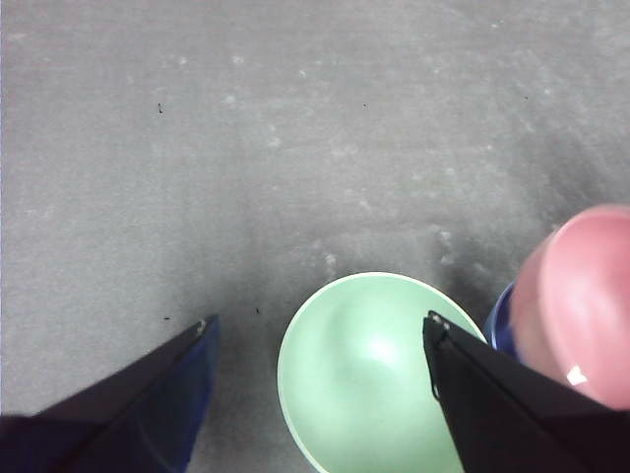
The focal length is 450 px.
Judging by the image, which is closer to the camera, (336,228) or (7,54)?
(336,228)

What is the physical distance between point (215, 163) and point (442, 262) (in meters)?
0.253

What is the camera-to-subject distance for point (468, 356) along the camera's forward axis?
0.331 feet

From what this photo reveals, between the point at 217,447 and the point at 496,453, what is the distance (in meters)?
0.278

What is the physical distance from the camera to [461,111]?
565mm

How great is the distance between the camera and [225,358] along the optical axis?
35.8 centimetres

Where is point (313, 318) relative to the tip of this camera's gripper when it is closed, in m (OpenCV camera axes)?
(-0.007, 0.033, 0.193)

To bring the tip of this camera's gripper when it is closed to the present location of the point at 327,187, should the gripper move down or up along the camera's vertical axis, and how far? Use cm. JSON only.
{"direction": "up", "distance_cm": 7.9}

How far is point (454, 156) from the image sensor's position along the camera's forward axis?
0.520m

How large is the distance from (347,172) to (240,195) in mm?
119

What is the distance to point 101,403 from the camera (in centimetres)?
8.2

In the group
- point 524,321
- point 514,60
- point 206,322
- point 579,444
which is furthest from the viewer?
point 514,60

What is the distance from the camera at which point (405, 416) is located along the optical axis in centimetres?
33.7

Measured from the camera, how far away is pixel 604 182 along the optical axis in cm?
52.8

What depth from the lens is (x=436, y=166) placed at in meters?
0.508

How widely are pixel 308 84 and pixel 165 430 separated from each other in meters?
0.516

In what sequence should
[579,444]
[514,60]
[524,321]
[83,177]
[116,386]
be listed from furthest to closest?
[514,60]
[83,177]
[524,321]
[116,386]
[579,444]

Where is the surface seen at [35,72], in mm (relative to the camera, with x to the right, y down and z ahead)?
(-324, -186, 506)

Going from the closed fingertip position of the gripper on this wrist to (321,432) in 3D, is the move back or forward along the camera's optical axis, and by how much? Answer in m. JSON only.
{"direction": "forward", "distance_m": 0.174}

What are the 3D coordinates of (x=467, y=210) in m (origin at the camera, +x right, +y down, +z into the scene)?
(0.154, -0.029, 0.477)

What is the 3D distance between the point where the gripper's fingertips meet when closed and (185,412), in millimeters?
45

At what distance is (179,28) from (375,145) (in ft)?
1.003

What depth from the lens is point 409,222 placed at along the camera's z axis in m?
0.458

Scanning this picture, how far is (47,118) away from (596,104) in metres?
0.674

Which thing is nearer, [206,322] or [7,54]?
[206,322]

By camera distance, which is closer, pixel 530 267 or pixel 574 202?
pixel 530 267

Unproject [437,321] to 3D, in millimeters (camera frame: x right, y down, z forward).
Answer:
(31, 23, 121)
